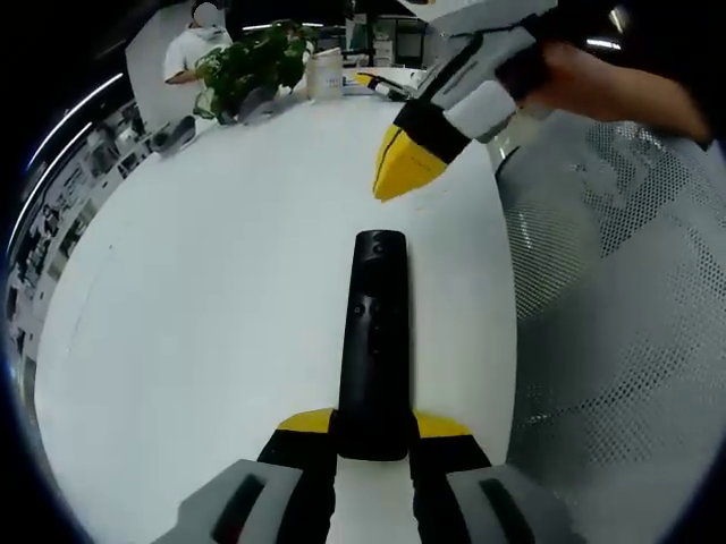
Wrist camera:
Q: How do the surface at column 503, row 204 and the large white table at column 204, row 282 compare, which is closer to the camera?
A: large white table at column 204, row 282
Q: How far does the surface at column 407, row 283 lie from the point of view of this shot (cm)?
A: 15.2
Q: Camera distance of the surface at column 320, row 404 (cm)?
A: 12.4
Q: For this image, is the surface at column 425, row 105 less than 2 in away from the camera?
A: no
